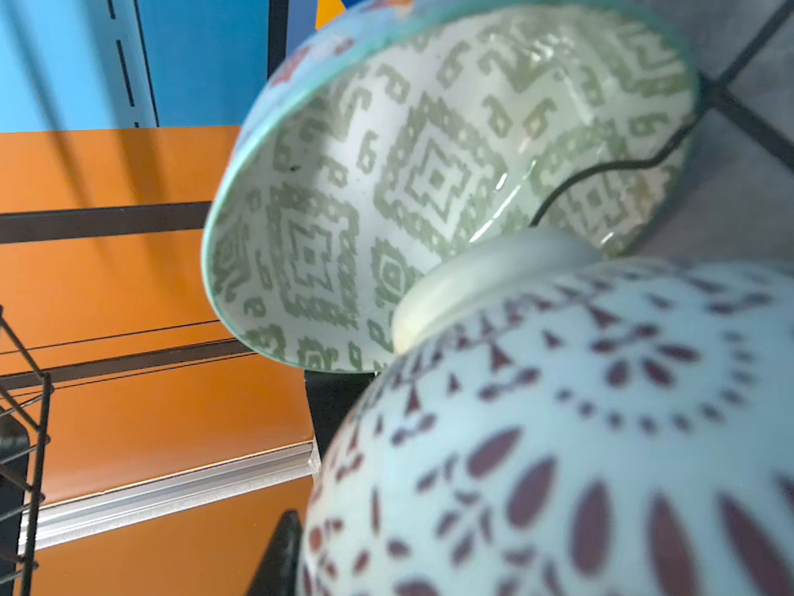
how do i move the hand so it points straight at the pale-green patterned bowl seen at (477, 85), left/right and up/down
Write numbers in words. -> Four centimetres right, eight centimetres up.
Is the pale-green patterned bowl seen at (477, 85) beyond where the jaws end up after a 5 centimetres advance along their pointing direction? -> Yes.
